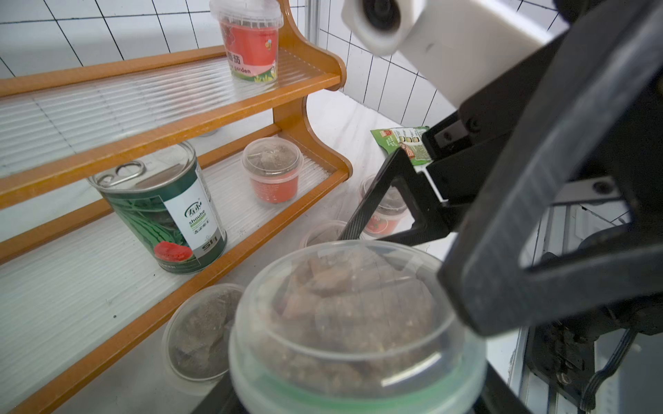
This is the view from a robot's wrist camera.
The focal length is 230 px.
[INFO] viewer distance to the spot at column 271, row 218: 0.33 m
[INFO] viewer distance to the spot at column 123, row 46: 0.41 m
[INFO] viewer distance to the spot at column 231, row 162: 0.38 m
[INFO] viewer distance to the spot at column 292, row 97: 0.25 m
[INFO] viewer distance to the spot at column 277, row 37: 0.25 m
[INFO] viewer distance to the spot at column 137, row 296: 0.24 m
